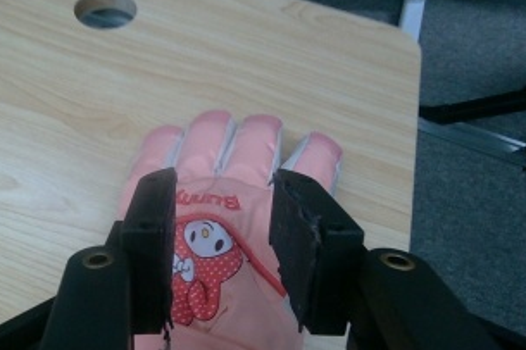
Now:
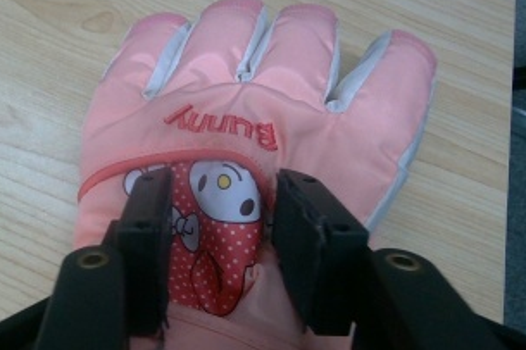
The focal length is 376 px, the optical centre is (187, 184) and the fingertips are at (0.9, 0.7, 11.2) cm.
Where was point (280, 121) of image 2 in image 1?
[241, 195]
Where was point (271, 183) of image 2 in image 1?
[237, 230]
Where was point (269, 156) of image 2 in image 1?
[235, 214]
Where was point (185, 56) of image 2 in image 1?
[181, 158]
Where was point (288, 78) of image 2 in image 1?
[245, 171]
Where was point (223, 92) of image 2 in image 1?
[204, 182]
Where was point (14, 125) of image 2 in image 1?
[68, 210]
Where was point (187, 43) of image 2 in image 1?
[181, 149]
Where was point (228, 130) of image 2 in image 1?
[206, 201]
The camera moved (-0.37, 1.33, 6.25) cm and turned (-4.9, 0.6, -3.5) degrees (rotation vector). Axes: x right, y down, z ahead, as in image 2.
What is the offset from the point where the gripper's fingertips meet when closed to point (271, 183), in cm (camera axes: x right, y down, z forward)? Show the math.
Match in image 1: (237, 230)
Lens distortion: small
Corrected for the turn = (237, 230) rotated by (4.9, -0.6, 3.5) degrees = (231, 200)
Shift in x = 231 − 271 = -40 px
Pixels from centre = 231 − 187 = 44 px
Depth = (focal length × move right − pixels from centre × move ahead) / shift = (376 × (-0.37) − 44 × 6.25) / (-40) = (-139.12 − 275) / (-40) = -414.12 / (-40) = 10.4 cm
Right of the camera = (x − centre x) × depth / focal length = (271 − 187) × 10.4 / 376 = 2.3 cm
Down from the camera = (y − centre y) × depth / focal length = (183 − 184) × 10.4 / 376 = 0.0 cm
From the fingertips = (right, down, depth) − fingertips = (2.3, 0.0, 10.4) − (0.9, 0.7, 11.2) = (1.4, -0.7, -0.8) cm
Would closing now pinch that exact spot? yes
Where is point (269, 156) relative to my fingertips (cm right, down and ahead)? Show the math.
Match in image 1: (235, 214)
Lens distortion: small
Corrected for the turn = (235, 214) rotated by (4.9, -0.6, 3.5) degrees = (230, 185)
Shift in x = 230 − 269 = -39 px
Pixels from centre = 230 − 187 = 43 px
Depth = (focal length × move right − pixels from centre × move ahead) / shift = (376 × (-0.37) − 43 × 6.25) / (-39) = (-139.12 − 268.75) / (-39) = -407.87 / (-39) = 10.5 cm
Right of the camera = (x − centre x) × depth / focal length = (269 − 187) × 10.5 / 376 = 2.3 cm
Down from the camera = (y − centre y) × depth / focal length = (156 − 184) × 10.5 / 376 = -0.8 cm
From the fingertips = (right, down, depth) − fingertips = (2.3, -0.8, 10.5) − (0.9, 0.7, 11.2) = (1.4, -1.5, -0.7) cm
Would closing now pinch that exact spot? maybe
